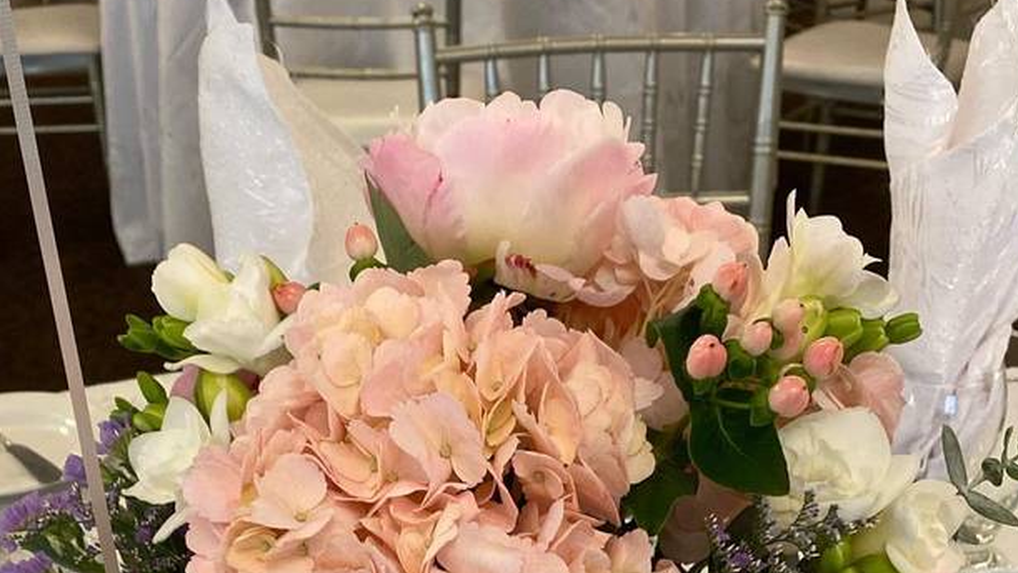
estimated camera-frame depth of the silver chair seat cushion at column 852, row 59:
294.9 cm
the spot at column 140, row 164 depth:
308.8 cm
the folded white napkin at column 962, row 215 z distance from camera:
108.1 cm
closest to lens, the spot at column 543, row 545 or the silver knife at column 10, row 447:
the spot at column 543, row 545
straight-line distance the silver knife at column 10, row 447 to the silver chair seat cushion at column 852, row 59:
180.4 cm
